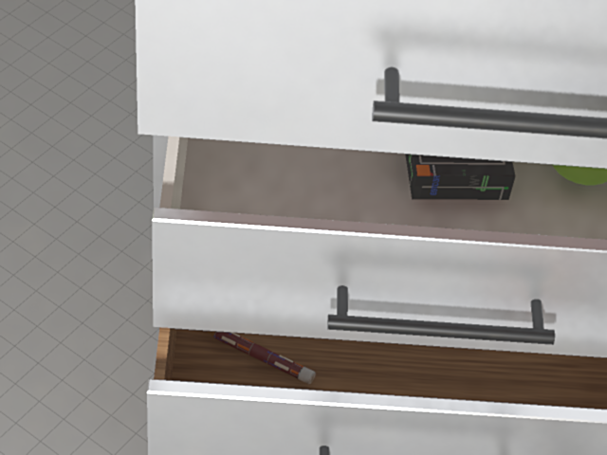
Between point (193, 88) and point (45, 239), which is at greater depth?
A) point (45, 239) B) point (193, 88)
A) point (45, 239)

Check the photo: how much farther is point (55, 241) than point (297, 140)?
A) 330 mm B) 217 mm C) 501 mm
C) 501 mm

I'd like the distance from the camera to the marker at pixel (265, 355).
A) 12060 mm B) 2585 mm C) 1197 mm D) 5583 mm
C) 1197 mm

What's the distance to point (36, 330) from the camera position?
A) 412 mm B) 1229 mm C) 2121 mm D) 712 mm
B) 1229 mm

Could you check which is nearer to the camera, point (414, 421) or point (559, 161)?
A) point (414, 421) B) point (559, 161)
B) point (559, 161)

